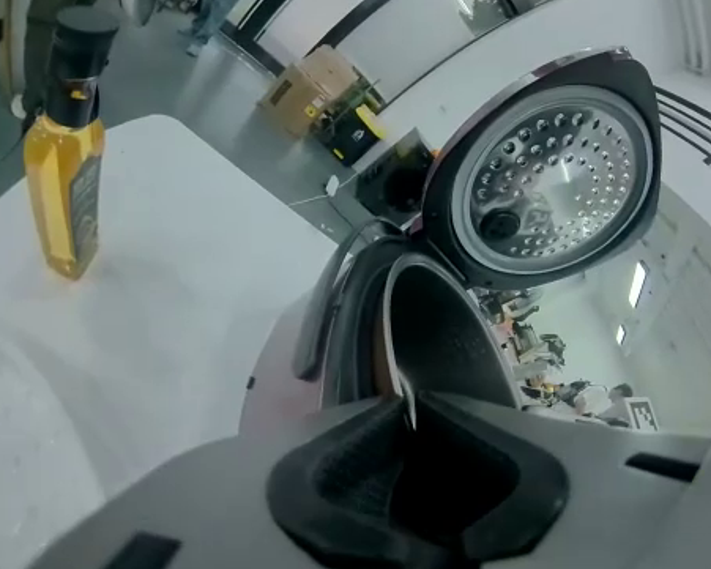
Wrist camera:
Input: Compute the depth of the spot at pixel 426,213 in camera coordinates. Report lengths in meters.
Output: ~0.222 meters
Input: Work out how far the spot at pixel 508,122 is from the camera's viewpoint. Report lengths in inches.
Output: ~5.7 inches
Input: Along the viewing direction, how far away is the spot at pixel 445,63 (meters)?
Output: ~1.783 meters
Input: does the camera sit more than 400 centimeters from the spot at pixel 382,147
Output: no
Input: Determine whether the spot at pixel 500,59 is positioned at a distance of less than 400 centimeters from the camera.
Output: yes
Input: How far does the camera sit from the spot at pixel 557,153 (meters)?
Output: ~0.153 meters
